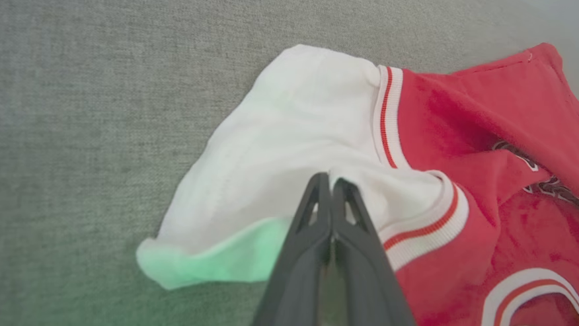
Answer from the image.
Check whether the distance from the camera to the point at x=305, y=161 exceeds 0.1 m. yes
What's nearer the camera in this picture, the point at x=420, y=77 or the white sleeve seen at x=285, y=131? the white sleeve seen at x=285, y=131
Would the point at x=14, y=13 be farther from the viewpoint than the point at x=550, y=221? no
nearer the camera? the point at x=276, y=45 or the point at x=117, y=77 the point at x=117, y=77
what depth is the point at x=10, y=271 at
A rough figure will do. about 0.11 m
